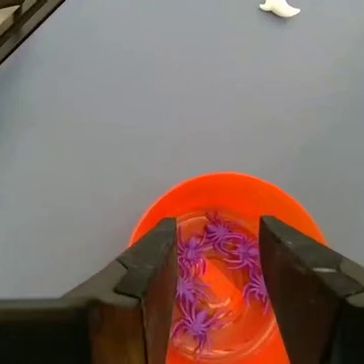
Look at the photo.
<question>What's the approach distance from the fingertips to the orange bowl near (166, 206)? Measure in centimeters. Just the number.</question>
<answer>7.6</answer>
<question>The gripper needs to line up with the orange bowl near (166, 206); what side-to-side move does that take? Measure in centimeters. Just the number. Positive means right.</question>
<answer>-2.1</answer>
